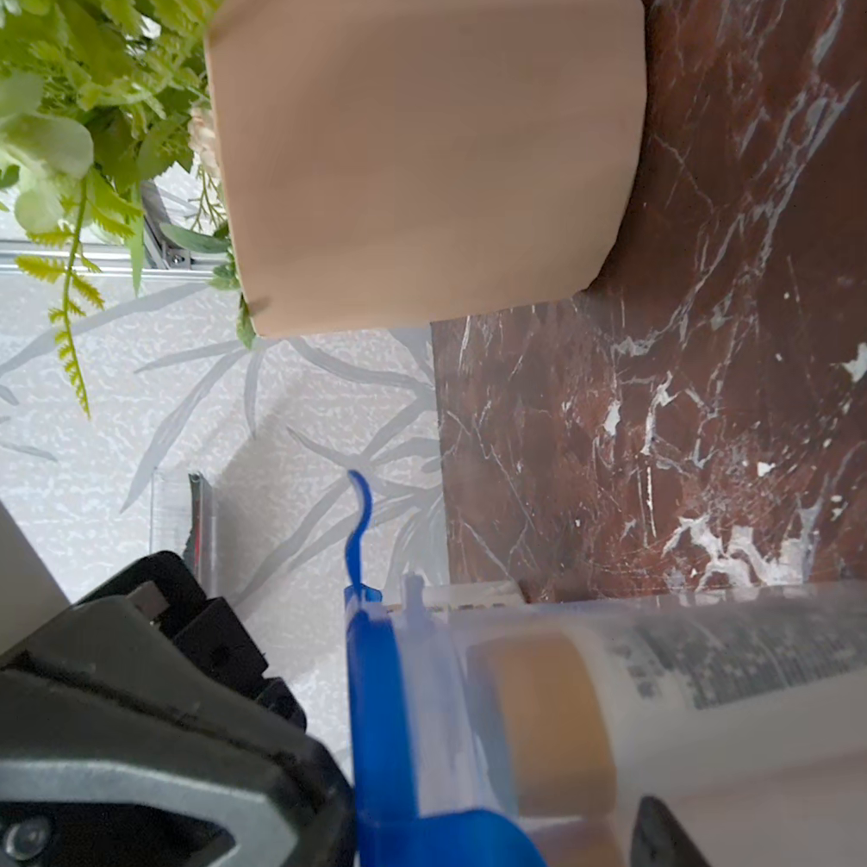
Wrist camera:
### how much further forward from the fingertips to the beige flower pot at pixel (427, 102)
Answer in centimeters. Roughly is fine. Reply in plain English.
Ignoring sideways offset, the beige flower pot at pixel (427, 102) is ahead of the fingertips along the approach axis by 21 cm.

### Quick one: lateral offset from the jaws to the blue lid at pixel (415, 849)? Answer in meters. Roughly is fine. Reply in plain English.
The side offset from the fingertips to the blue lid at pixel (415, 849) works out to 0.01 m to the left.

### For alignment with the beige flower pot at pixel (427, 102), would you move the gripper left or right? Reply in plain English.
To grasp the beige flower pot at pixel (427, 102), the jaws have to slide left.

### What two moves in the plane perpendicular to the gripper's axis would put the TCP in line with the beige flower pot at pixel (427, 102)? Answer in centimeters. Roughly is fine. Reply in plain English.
The in-plane displacement from the gripper axis to the beige flower pot at pixel (427, 102) amounts to 3 cm to the left and 11 cm up.

